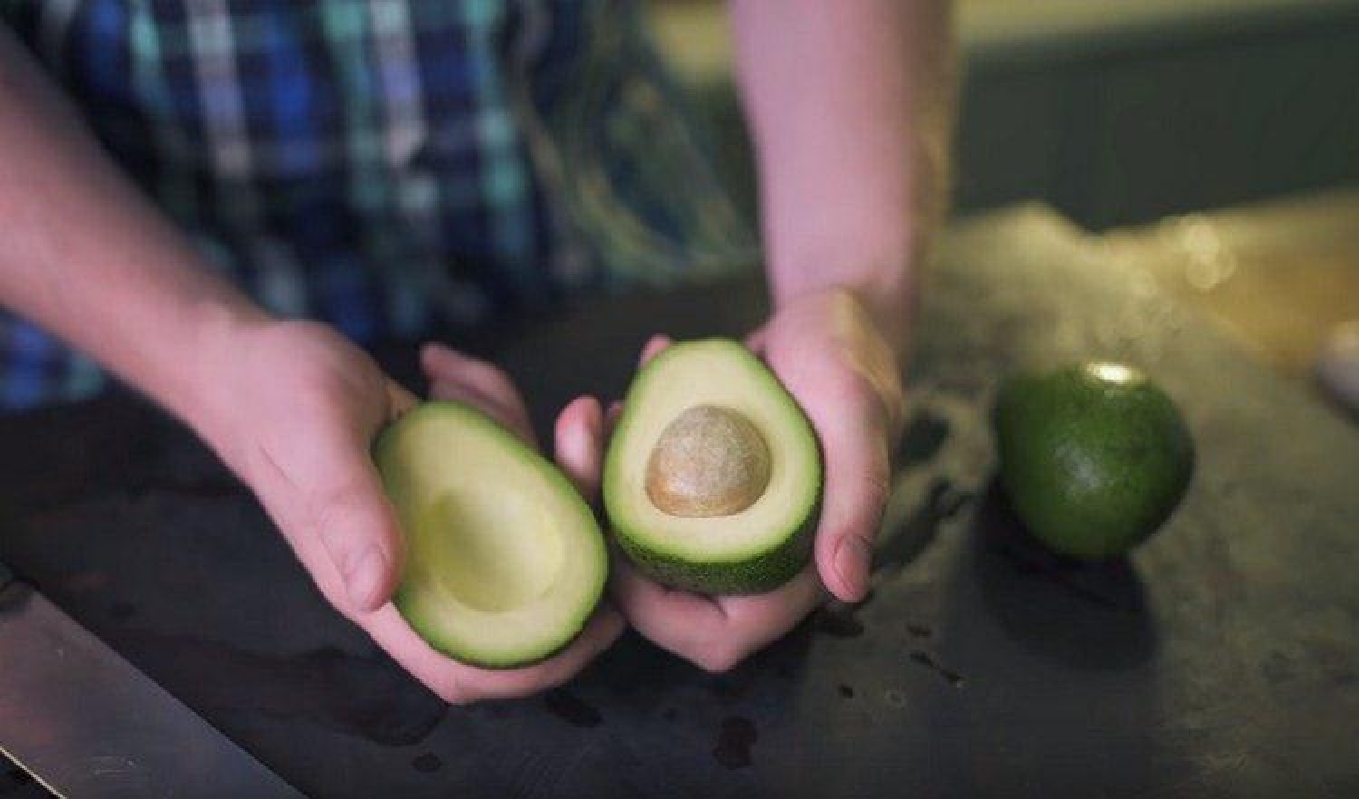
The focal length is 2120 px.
(1) Say the depth of the whole avocado at (1091,457).
[a] 145.9 centimeters
[b] 79.8 centimeters
Solution: b
(2) Say the depth of pixel (580,216).
[a] 175.4 centimeters
[b] 101.6 centimeters
Solution: b
(3) Say the depth of pixel (727,290).
[a] 165.0 centimeters
[b] 100.4 centimeters
[c] 271.3 centimeters
Solution: b
(4) Say the depth of pixel (783,524).
[a] 115.2 centimeters
[b] 72.9 centimeters
Solution: b
(5) Say the depth of pixel (993,606).
[a] 81.0 centimeters
[b] 45.3 centimeters
[c] 258.9 centimeters
[d] 144.9 centimeters
Solution: a
